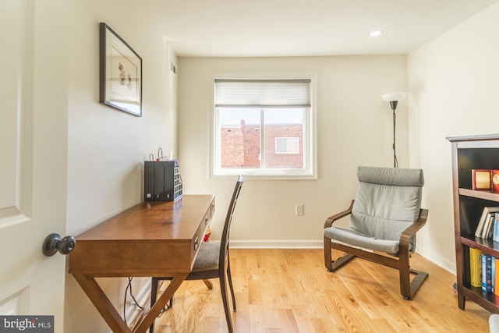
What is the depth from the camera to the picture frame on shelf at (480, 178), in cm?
165.4
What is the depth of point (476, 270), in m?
1.683
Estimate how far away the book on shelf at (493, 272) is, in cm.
159.9
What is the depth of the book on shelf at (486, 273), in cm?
162.1
